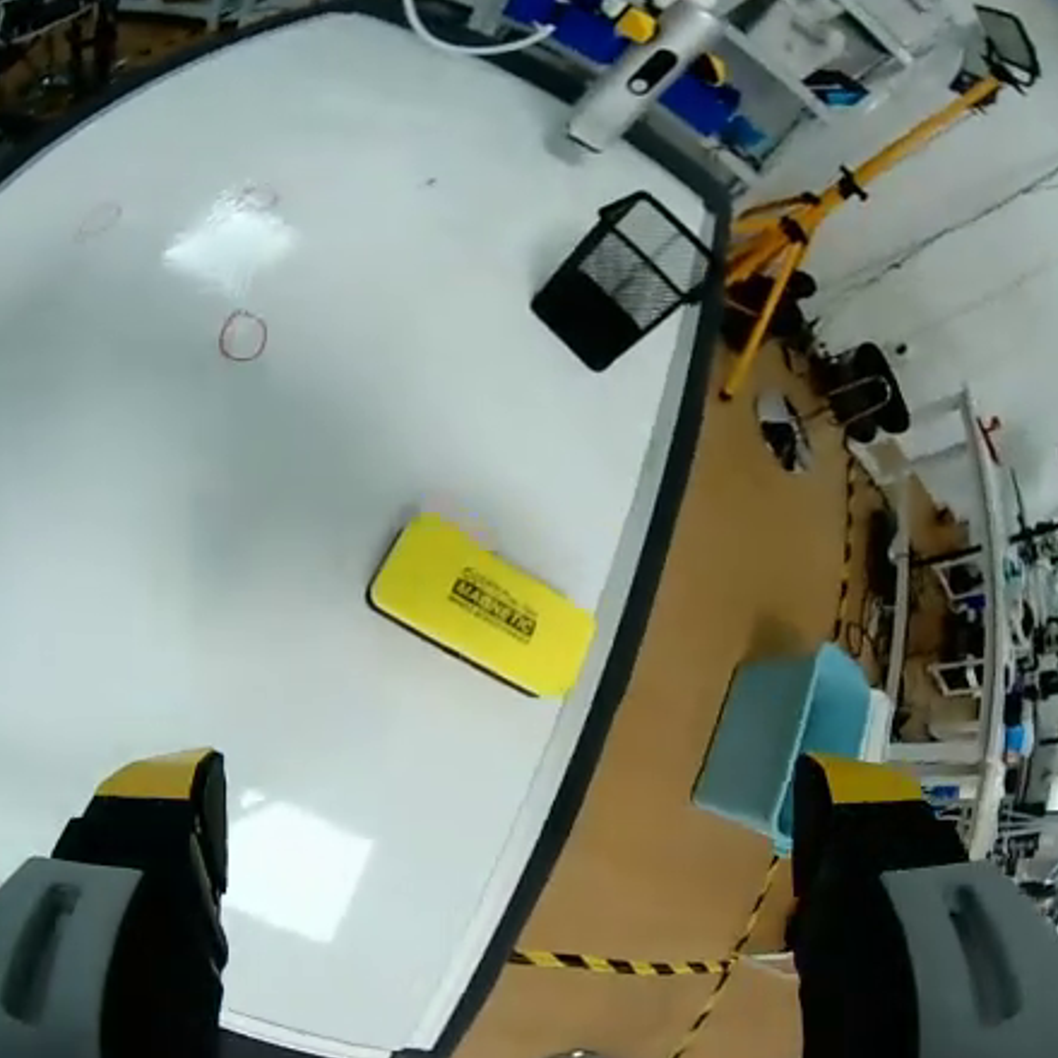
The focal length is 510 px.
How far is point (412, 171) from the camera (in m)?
0.32
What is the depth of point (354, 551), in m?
0.24
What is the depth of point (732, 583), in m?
1.47
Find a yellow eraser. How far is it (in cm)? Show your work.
Location: (441, 585)
Edges: (391, 552), (581, 666)
Size in the image = √((581 - 391)² + (666 - 552)²) = 222 px
Actual size ≈ 10.8 cm
Distance = focal length · actual size / size in the image = 510 · 10.8 / 222 = 24.8 cm
